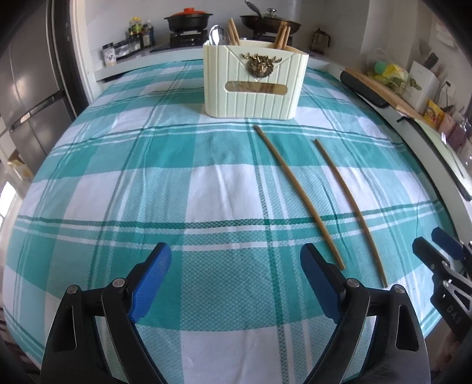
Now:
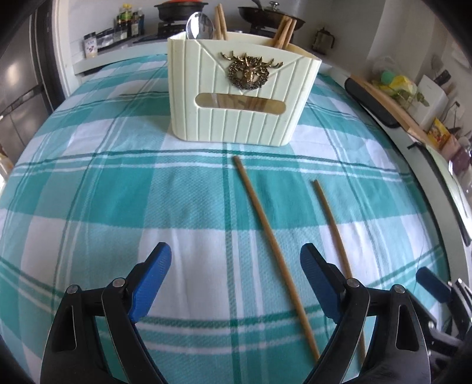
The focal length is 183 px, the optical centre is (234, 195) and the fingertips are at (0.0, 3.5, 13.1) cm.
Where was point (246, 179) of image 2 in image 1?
[265, 137]
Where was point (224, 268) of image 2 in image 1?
[256, 186]
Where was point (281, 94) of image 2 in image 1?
[283, 80]
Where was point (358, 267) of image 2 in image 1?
[358, 195]
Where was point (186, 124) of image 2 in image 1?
[218, 105]
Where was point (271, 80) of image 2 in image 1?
[275, 70]
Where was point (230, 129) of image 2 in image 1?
[249, 107]
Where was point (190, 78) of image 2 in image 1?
[221, 71]
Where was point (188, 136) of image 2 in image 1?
[219, 114]
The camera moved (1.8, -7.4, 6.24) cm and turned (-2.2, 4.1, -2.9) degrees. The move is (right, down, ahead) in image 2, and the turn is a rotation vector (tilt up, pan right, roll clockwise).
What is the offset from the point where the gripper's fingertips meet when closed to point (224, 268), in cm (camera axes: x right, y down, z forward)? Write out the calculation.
Match in image 1: (256, 186)
Lens distortion: small
Corrected for the turn = (256, 186) rotated by (2.2, -4.1, 2.9) degrees = (243, 180)
Shift in y = 180 - 268 = -88 px
Pixels from centre = 180 - 195 = -15 px
Depth = (focal length * move down - pixels from centre * move ahead) / shift = (183 * (-7.4) - (-15) * 6.24) / (-88) = (-1354.2 - (-93.6)) / (-88) = -1260.6 / (-88) = 14.3 cm
Right of the camera ≈ -0.8 cm
Down from the camera ≈ 6.0 cm
Offset = (right, down, depth) - fingertips = (-0.8, 6.0, 14.3) - (0.0, 3.5, 13.1) = (-0.8, 2.5, 1.2) cm
Between the fingers? no
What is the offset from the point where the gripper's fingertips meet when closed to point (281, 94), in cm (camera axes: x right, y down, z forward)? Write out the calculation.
Match in image 1: (283, 80)
Lens distortion: too large to triangulate
Estimated depth ≈ 16.3 cm
Right of the camera ≈ 4.9 cm
Down from the camera ≈ -10.4 cm
Offset = (right, down, depth) - fingertips = (4.9, -10.4, 16.3) - (0.0, 3.5, 13.1) = (4.9, -13.9, 3.2) cm
Between the fingers? no
